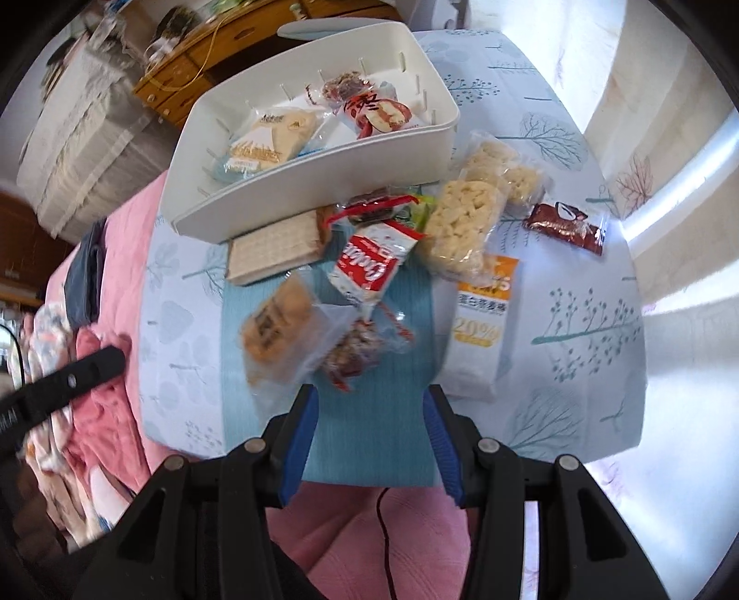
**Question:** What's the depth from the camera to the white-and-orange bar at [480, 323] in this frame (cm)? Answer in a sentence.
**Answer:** The distance from the camera to the white-and-orange bar at [480, 323] is 21.6 centimetres.

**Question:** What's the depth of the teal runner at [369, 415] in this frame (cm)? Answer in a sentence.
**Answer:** The distance from the camera to the teal runner at [369, 415] is 23.6 centimetres.

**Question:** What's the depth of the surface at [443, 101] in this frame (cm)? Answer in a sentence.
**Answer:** The distance from the camera to the surface at [443, 101] is 19.0 centimetres.

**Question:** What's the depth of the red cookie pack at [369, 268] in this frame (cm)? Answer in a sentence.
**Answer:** The distance from the camera to the red cookie pack at [369, 268] is 22.3 centimetres.

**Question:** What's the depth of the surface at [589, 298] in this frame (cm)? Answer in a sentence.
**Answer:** The distance from the camera to the surface at [589, 298] is 20.6 centimetres.

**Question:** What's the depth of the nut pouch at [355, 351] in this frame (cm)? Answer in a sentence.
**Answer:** The distance from the camera to the nut pouch at [355, 351] is 21.7 centimetres.

